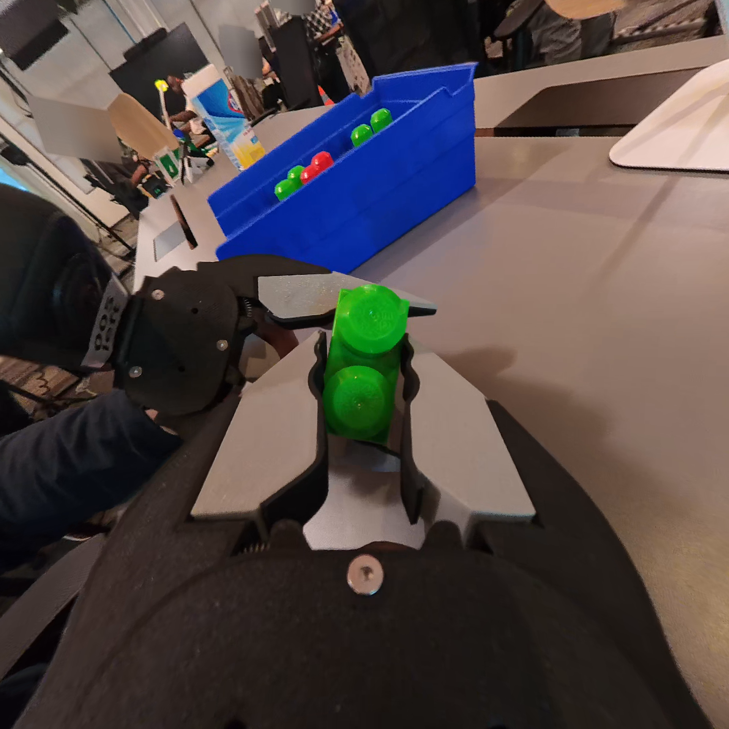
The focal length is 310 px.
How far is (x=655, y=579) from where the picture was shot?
12.1cm

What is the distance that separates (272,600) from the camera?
47 mm

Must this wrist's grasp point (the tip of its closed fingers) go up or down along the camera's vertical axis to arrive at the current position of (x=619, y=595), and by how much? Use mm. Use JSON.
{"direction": "down", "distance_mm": 53}

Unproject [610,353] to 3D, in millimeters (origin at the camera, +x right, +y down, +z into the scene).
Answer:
(143, -6, 178)

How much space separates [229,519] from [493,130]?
529mm

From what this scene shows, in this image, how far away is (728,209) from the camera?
20.0 centimetres

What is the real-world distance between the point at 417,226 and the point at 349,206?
9.1 cm

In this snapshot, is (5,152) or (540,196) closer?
(540,196)

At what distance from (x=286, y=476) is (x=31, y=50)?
6.069 feet

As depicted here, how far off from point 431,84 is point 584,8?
150mm

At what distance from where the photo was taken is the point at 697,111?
259mm

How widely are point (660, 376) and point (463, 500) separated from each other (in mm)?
167

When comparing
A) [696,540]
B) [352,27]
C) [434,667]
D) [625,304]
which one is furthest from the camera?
[352,27]

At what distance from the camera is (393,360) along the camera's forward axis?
0.127 meters

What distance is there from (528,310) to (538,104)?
0.359 m

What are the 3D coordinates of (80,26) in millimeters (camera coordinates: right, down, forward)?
(-4192, -4994, 4518)

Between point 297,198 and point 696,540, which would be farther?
point 297,198

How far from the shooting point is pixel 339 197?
11.15 inches

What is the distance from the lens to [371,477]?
19.6cm

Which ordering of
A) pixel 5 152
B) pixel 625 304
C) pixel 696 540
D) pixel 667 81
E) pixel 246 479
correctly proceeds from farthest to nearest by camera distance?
pixel 5 152, pixel 667 81, pixel 625 304, pixel 696 540, pixel 246 479

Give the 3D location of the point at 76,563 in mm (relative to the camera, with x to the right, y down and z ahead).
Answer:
(-406, 281, 431)

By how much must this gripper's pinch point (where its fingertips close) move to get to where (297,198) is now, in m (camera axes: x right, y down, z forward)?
(-0.059, -0.130, 0.115)

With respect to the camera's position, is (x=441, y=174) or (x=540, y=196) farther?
(x=441, y=174)

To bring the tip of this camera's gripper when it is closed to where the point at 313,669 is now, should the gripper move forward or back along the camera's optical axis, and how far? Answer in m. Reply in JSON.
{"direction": "back", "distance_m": 0.112}

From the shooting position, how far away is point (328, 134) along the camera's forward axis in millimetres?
422

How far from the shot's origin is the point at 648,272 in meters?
0.197

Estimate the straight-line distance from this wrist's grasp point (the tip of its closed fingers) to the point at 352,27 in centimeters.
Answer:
147.8
